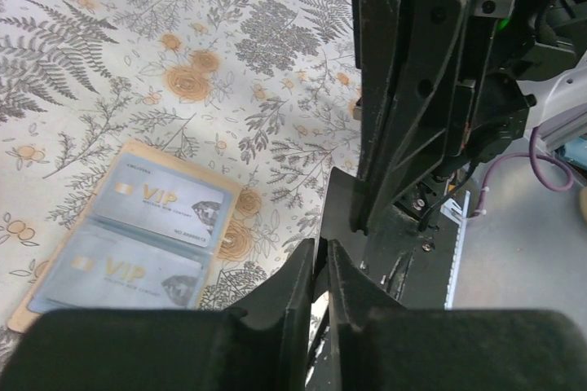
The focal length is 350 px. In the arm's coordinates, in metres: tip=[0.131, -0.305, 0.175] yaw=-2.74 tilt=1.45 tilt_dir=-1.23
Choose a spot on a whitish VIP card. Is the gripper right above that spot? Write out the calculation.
Whitish VIP card: pixel (150, 199)
Where the gripper would land: (225, 323)
Offset right in the image ≈ -0.077 m
Offset up in the image ≈ 0.086 m
Image right, in the arm's axes = (cos(yaw), sin(yaw)) = (cos(-2.74), sin(-2.74)) = (-0.920, -0.391)
Image up, in the arm's axes = (-sin(yaw), cos(yaw)) = (0.391, -0.920)
Move = offset right × image right + offset up × image up = -0.077 × (-0.920, -0.391) + 0.086 × (0.391, -0.920) = (0.104, -0.049) m
New position = tip + move = (0.131, -0.305) + (0.104, -0.049) = (0.235, -0.354) m
Length of the move = √(0.104² + (-0.049)²) = 0.115 m
Lined up (within 0.02 m)? 0.115 ≥ 0.02, so no
